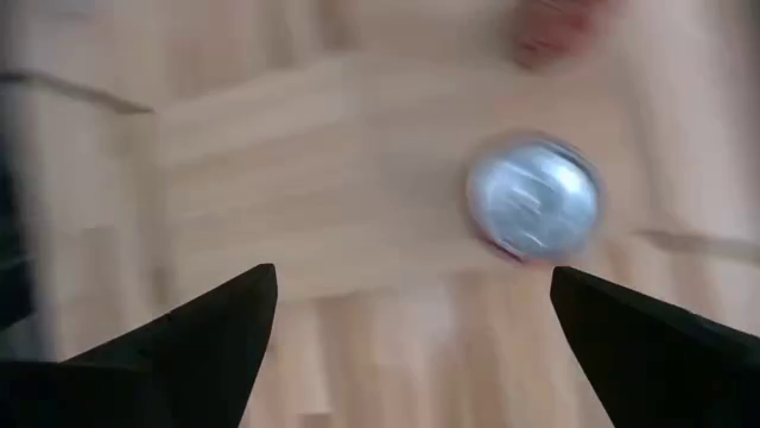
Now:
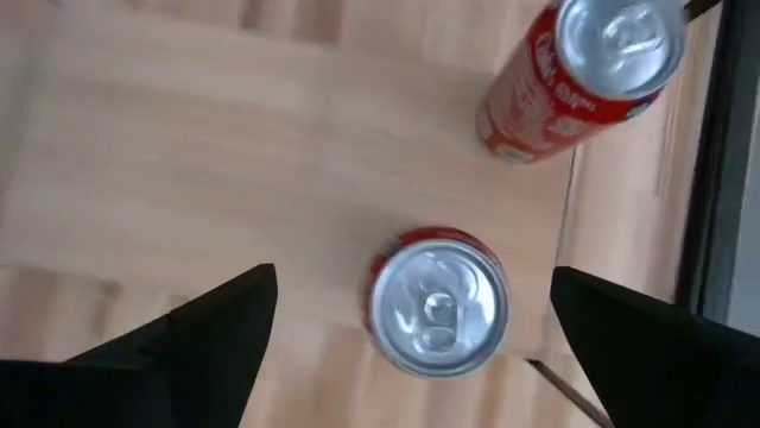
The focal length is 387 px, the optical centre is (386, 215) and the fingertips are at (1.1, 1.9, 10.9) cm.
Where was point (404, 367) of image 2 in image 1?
[537, 260]
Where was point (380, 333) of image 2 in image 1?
[507, 245]
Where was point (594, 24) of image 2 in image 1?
out of view
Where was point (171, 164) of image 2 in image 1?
[279, 200]
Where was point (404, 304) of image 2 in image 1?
[515, 215]
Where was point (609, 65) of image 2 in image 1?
out of view
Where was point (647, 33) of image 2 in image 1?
out of view
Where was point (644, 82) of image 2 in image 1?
out of view
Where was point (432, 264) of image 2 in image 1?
[522, 175]
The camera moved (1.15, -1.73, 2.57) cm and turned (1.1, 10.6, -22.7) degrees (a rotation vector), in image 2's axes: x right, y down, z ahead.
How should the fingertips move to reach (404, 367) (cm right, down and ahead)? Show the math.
Match in image 1: (537, 260)
Lens distortion: small
Without the rotation = (537, 260) rotated by (-1.1, -10.6, 22.7) degrees = (433, 304)
Shift in y = 304 - 367 = -63 px
Pixels from centre = 304 - 215 = 89 px
Depth = (focal length · move down - pixels from centre · move ahead) / shift = (387 · (-1.73) - 89 · 2.57) / (-63) = (-669.51 - 228.73) / (-63) = -898.24 / (-63) = 14.3 cm
Right of the camera = (x - centre x) · depth / focal length = (404 - 386) · 14.3 / 387 = 0.7 cm
Down from the camera = (y - centre y) · depth / focal length = (367 - 215) · 14.3 / 387 = 5.6 cm
From the fingertips = (right, down, depth) - fingertips = (0.7, 5.6, 14.3) - (1.1, 1.9, 10.9) = (-0.4, 3.7, 3.4) cm
Would closing now pinch that exact spot? no
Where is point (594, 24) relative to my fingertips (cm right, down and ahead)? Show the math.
Match in image 1: out of view, so can't triangulate
Estimated depth ≈ 15.5 cm
Right of the camera = (x - centre x) · depth / focal length = (594 - 386) · 15.5 / 387 = 8.3 cm
Down from the camera = (y - centre y) · depth / focal length = (24 - 215) · 15.5 / 387 = -7.6 cm
From the fingertips = (right, down, depth) - fingertips = (8.3, -7.6, 15.5) - (1.1, 1.9, 10.9) = (7.2, -9.5, 4.6) cm
Would closing now pinch that exact spot? no
